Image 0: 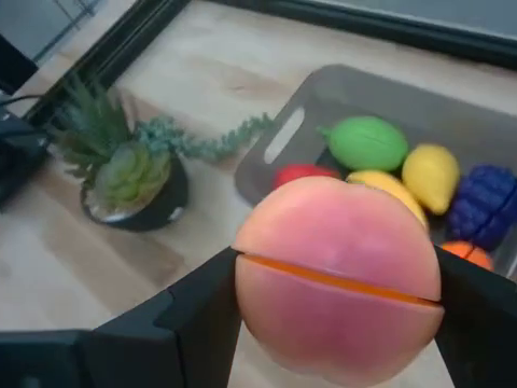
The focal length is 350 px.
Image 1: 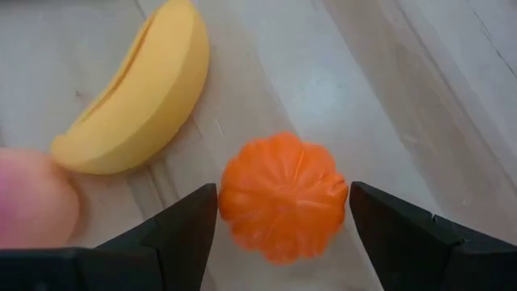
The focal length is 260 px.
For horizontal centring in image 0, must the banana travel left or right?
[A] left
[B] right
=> A
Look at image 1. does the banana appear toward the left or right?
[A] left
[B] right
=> A
